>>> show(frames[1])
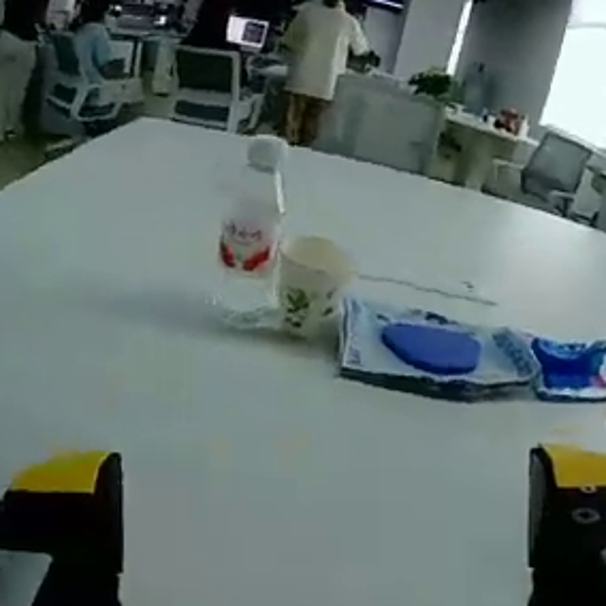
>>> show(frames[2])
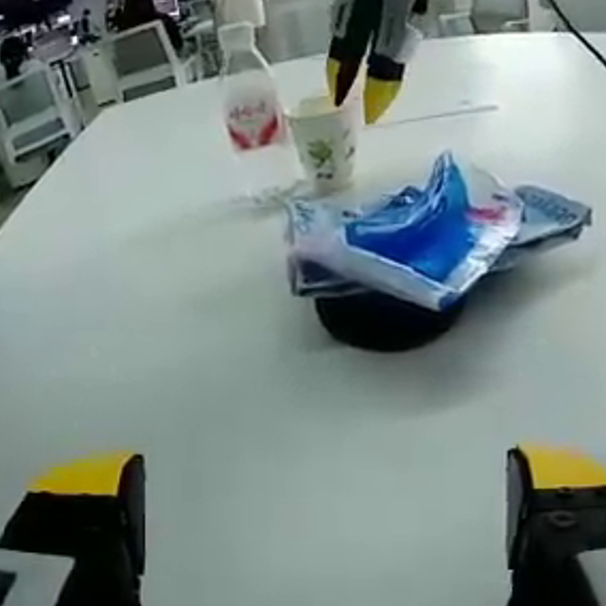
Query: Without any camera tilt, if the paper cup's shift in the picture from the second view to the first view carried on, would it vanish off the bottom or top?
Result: Bottom
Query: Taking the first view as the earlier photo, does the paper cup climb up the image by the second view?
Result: Yes
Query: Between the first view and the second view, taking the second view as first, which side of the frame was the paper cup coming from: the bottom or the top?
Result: The top
